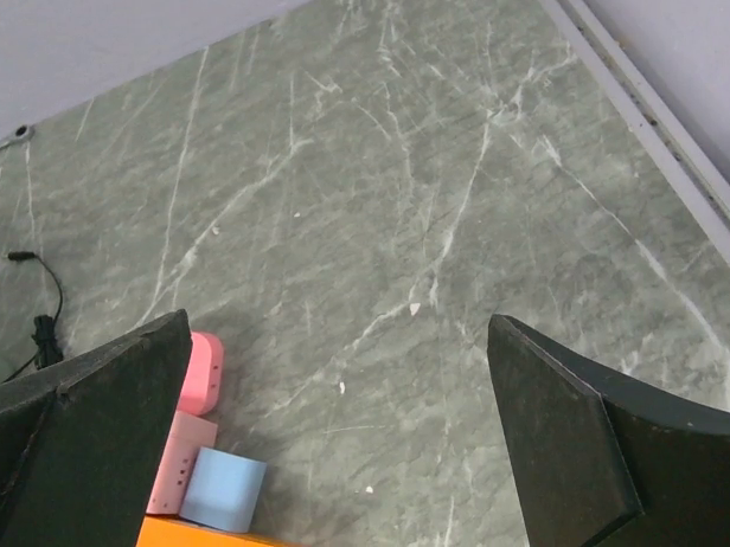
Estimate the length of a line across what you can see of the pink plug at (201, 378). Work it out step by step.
Physical size ≈ 5.4 cm
Edge pixels: (195, 414), (210, 334)
Size in the image = sqrt((210 - 195)^2 + (414 - 334)^2) = 81 px
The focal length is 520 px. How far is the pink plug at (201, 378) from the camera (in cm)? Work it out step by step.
Depth = focal length * physical size / size in the image = 520 * 5.4 / 81 = 34.7 cm
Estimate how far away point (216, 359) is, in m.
0.35
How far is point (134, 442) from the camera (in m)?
0.11
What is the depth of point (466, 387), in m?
0.33
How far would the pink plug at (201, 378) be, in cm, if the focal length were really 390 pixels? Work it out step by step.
Depth = focal length * physical size / size in the image = 390 * 5.4 / 81 = 26.0 cm
